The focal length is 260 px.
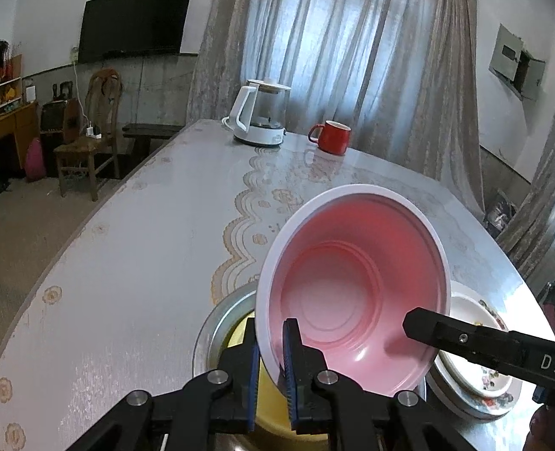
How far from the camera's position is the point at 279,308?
0.134 metres

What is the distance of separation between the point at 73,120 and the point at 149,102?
0.738 m

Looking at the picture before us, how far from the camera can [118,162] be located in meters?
1.892

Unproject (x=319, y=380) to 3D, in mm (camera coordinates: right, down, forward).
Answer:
(13, 47, 69)

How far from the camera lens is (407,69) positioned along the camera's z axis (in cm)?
143.6

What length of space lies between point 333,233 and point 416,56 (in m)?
1.975

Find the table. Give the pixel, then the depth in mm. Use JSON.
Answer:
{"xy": [136, 257], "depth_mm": 261}

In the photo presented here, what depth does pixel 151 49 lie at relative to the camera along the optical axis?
146.9cm

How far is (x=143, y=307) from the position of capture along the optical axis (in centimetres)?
21.4

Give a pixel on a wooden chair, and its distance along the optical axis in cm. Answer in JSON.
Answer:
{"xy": [89, 142], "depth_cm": 151.3}

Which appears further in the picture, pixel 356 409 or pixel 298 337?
pixel 298 337

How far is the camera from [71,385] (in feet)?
0.426

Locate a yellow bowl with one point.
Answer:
[270,406]

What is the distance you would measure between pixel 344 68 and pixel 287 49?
40.1 centimetres

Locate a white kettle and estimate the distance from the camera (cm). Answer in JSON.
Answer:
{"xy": [259, 114], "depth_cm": 61.1}

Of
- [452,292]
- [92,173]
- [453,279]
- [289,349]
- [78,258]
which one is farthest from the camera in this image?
[92,173]

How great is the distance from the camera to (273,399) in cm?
13.6

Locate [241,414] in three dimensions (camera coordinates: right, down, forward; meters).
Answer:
(-0.010, 0.053, 0.059)

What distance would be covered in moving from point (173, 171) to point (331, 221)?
392 millimetres

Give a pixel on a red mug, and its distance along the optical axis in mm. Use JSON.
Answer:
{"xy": [331, 137], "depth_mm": 717}

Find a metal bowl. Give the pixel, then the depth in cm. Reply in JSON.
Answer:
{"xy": [212, 333], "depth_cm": 15.8}

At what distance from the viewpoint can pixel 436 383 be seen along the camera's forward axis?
0.573 ft

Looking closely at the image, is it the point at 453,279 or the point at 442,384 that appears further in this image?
the point at 453,279
